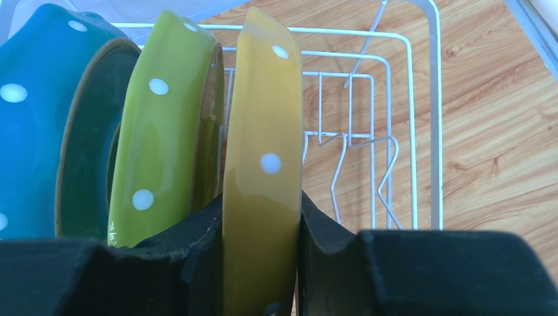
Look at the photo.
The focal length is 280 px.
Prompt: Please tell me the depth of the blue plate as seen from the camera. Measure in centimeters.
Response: 10.5

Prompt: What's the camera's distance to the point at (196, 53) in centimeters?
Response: 12.2

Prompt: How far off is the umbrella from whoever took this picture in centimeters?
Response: Can't see any umbrella.

